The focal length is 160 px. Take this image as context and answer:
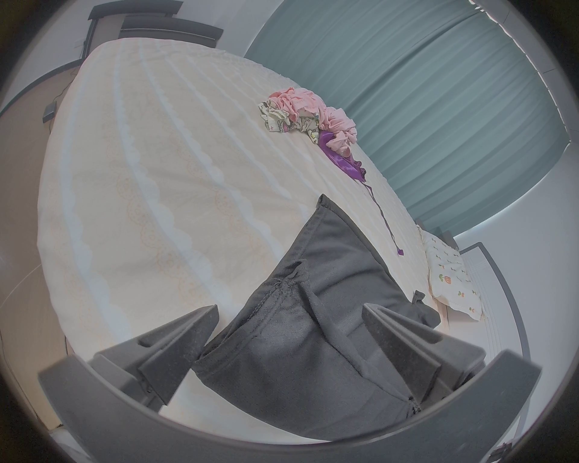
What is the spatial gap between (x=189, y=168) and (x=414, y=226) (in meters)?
1.30

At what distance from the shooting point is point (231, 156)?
0.648ft

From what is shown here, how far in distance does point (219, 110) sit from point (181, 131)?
0.370 ft

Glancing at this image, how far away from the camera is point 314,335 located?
14.2 cm

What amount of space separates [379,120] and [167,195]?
5.384ft

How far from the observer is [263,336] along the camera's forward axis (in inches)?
4.52

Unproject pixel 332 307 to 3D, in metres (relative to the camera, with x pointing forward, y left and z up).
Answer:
(0.175, -0.053, -0.092)

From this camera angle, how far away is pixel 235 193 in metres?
0.17

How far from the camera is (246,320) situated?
4.50 inches

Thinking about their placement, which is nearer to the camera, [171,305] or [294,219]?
[171,305]

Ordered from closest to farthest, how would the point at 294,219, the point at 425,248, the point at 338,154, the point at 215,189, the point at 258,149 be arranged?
the point at 215,189 → the point at 294,219 → the point at 258,149 → the point at 338,154 → the point at 425,248

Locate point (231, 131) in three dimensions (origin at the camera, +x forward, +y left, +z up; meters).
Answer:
(0.225, 0.096, 0.167)

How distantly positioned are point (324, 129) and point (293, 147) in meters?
0.19

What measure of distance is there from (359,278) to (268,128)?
346 millimetres

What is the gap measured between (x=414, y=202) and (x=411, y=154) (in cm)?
45.5

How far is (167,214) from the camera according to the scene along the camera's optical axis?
118 millimetres

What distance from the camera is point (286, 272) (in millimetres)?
163

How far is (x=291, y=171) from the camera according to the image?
0.879 ft

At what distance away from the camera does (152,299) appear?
0.280ft

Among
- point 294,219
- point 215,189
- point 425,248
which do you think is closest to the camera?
point 215,189

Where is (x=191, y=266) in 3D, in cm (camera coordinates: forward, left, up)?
(11.4, 8.0, -2.8)

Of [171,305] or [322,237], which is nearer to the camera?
[171,305]
